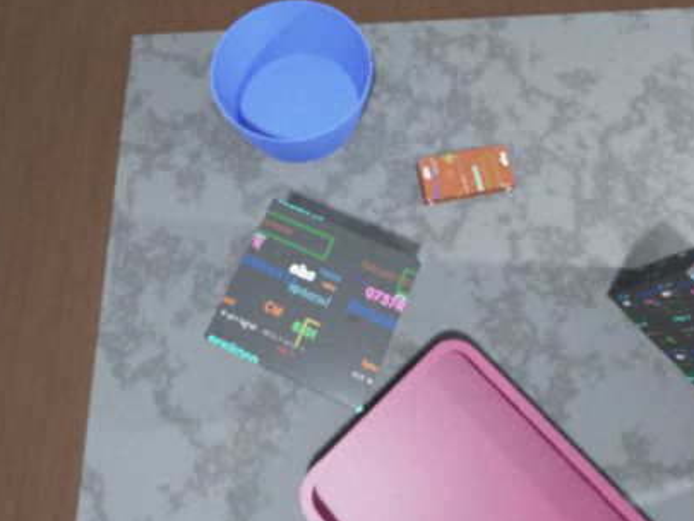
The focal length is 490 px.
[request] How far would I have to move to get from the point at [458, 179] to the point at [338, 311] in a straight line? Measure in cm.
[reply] 19.2
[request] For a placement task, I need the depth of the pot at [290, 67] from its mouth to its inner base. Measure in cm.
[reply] 6.8
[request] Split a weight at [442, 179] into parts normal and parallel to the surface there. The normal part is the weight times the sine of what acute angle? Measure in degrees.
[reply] 90
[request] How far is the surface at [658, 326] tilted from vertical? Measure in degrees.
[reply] 0
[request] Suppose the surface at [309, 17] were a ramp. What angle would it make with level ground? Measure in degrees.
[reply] 82
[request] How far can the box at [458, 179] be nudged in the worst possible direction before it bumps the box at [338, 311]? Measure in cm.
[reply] 7.5
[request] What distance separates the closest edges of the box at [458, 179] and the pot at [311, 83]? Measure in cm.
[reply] 7.1
